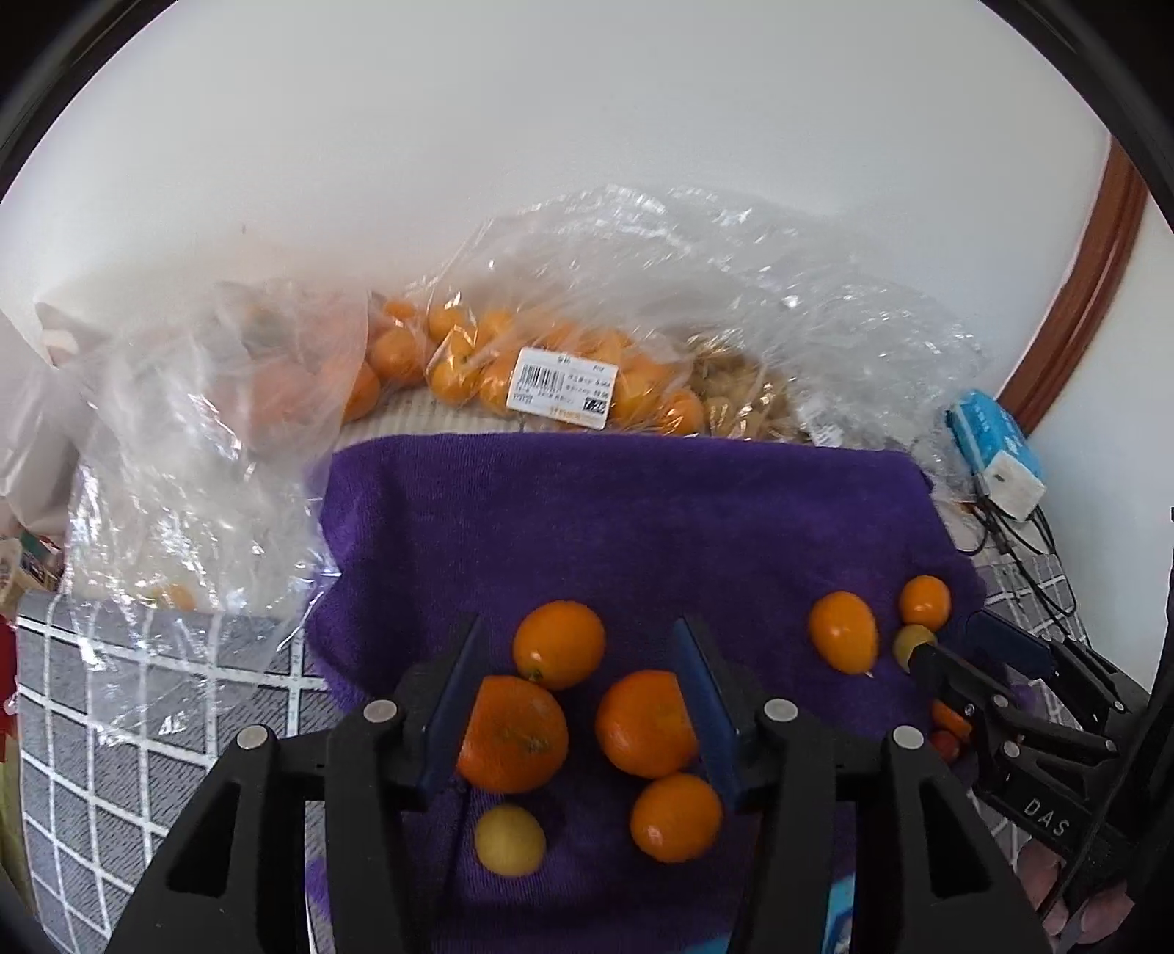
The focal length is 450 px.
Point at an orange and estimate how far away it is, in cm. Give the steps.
Location: (559, 644)
Edges: (519, 626), (600, 662)
Apparent span = √((600 - 519)² + (662 - 626)²) = 89 px
Actual span ≈ 3.1 cm
Distance = focal length · actual span / apparent span = 450 · 3.1 / 89 = 15.7 cm
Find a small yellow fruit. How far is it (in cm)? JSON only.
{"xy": [509, 839], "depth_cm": 11.1}
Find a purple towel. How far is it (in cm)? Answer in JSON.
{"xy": [624, 514], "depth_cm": 21.7}
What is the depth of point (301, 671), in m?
0.146
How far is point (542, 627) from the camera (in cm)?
15.3
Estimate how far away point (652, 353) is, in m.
0.262
